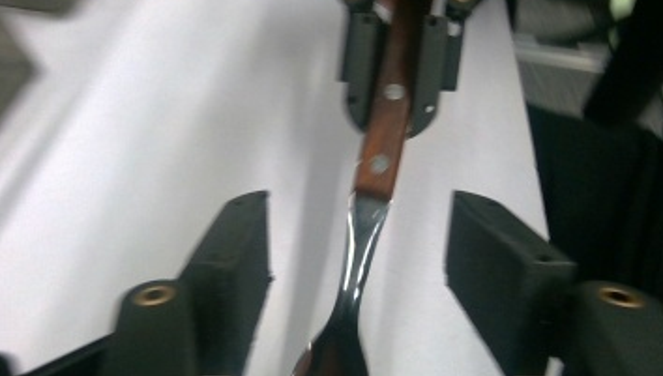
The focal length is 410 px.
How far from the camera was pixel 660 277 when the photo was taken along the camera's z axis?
235 millimetres

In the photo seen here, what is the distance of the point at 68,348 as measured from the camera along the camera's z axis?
14.5cm

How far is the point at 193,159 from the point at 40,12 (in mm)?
149

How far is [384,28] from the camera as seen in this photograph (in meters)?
0.140

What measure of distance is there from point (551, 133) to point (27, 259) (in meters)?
0.323

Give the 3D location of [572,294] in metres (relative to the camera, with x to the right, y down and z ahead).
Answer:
(0.040, 0.018, 0.067)

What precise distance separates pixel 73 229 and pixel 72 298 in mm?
31

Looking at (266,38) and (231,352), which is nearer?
(231,352)

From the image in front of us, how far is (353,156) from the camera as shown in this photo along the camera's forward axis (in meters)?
0.202

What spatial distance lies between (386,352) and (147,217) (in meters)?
0.115

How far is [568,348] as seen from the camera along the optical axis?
0.067 m

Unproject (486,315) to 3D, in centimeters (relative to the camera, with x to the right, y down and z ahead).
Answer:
(3.1, 2.6, 8.1)

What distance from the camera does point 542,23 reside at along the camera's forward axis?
4.778 feet

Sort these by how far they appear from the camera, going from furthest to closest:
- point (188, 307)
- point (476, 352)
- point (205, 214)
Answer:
point (205, 214) → point (476, 352) → point (188, 307)

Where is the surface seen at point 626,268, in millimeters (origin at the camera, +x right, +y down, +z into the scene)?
(178, 49, 246)

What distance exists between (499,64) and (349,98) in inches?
5.71

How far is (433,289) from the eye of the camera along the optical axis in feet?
0.554

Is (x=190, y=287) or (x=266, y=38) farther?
(x=266, y=38)

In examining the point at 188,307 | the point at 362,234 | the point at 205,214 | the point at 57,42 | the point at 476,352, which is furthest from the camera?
the point at 57,42

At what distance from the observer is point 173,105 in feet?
0.689

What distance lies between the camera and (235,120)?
0.683 feet

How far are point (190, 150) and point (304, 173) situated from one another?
5.7 cm

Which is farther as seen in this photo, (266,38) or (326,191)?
(266,38)
